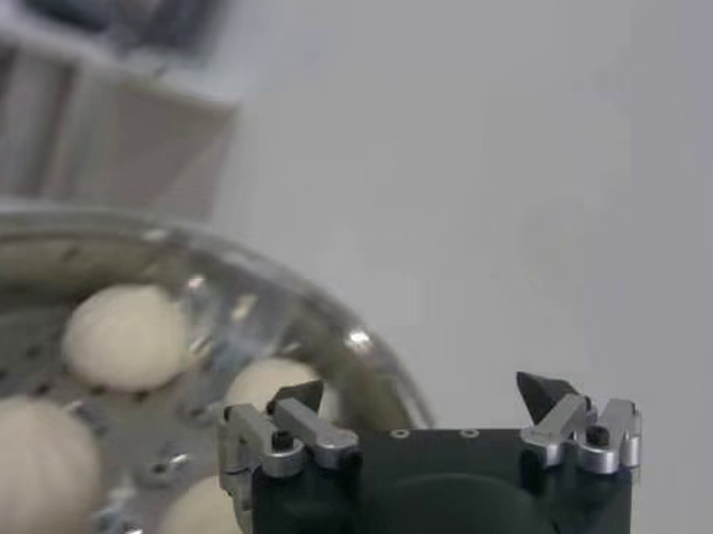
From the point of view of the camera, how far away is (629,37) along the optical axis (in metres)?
0.434

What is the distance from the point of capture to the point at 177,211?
38.87 inches

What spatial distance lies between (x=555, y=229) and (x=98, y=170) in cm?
115.9

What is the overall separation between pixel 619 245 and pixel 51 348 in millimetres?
457

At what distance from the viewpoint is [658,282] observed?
39.8 centimetres

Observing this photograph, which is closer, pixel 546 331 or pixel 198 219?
pixel 546 331

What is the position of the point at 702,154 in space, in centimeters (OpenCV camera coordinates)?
(29.6, -9.7, 38.2)

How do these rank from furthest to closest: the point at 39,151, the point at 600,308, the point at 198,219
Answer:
the point at 39,151, the point at 198,219, the point at 600,308

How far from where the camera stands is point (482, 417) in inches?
19.83

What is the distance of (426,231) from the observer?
0.585m

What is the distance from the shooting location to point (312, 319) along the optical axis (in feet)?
1.268

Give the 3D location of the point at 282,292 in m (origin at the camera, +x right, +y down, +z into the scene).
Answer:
(-0.059, 0.021, 0.396)

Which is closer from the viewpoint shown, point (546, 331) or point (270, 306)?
point (270, 306)

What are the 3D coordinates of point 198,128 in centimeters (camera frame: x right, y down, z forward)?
(-30.3, -26.7, 96.0)

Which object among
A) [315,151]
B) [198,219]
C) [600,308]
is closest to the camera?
[600,308]

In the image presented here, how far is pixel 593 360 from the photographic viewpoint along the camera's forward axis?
1.421ft

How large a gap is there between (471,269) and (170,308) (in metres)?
0.326

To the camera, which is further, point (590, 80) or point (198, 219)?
point (198, 219)

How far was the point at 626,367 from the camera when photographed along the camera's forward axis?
411 mm

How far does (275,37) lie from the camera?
2.704 feet

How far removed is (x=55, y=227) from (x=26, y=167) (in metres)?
1.297

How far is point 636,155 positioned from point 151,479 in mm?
458

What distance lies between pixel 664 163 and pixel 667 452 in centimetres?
25.4
